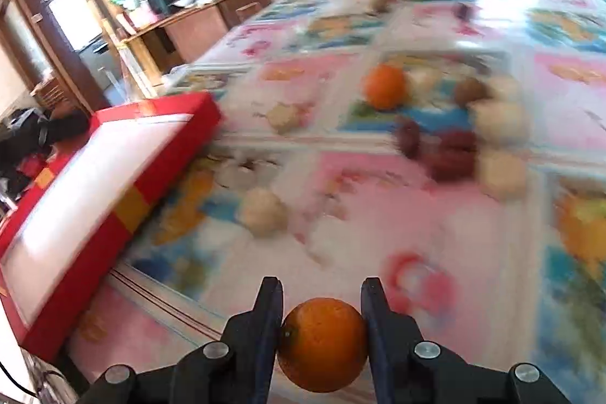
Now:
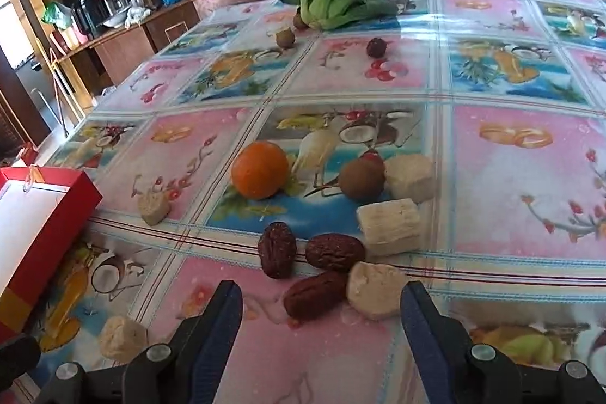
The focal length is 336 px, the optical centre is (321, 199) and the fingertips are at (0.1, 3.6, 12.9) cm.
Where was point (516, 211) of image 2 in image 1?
[588, 124]
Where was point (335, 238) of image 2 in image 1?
[457, 128]
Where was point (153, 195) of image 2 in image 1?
[283, 110]
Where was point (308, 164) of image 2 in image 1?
[421, 87]
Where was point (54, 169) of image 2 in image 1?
[172, 98]
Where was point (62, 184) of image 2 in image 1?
[180, 112]
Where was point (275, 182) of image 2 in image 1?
[399, 96]
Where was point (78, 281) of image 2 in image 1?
[202, 183]
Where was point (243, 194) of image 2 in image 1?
[372, 106]
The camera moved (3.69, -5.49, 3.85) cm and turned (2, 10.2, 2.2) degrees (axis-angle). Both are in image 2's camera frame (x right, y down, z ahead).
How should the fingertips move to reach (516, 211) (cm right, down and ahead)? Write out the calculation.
In image 1: (588, 124)
Lens distortion: too large to triangulate
Estimated depth ~ 15.2 cm
Right of the camera ~ 10.1 cm
Down from the camera ~ 0.6 cm
From the fingertips = (right, down, depth) - fingertips = (10.1, 0.6, 15.2) - (0.1, 3.6, 12.9) = (10.0, -3.0, 2.3) cm
Between the fingers? no
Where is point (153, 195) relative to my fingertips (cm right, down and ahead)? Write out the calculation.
In image 1: (283, 110)
Lens distortion: large, but it mostly cancels out here
With the camera's turn undone = (283, 110) rotated by (-2, -10.2, -2.2) degrees = (218, 122)
Shift in y = 122 - 195 = -73 px
Pixels from centre = 122 - 199 = -77 px
Depth = (focal length * move down - pixels from centre * move ahead) / shift = (336 * (-5.49) - (-77) * 3.85) / (-73) = (-1844.64 - (-296.45)) / (-73) = -1548.19 / (-73) = 21.2 cm
Right of the camera ~ -11.7 cm
Down from the camera ~ -0.3 cm
From the fingertips = (right, down, depth) - fingertips = (-11.7, -0.3, 21.2) - (0.1, 3.6, 12.9) = (-11.8, -3.9, 8.3) cm
Between the fingers? no
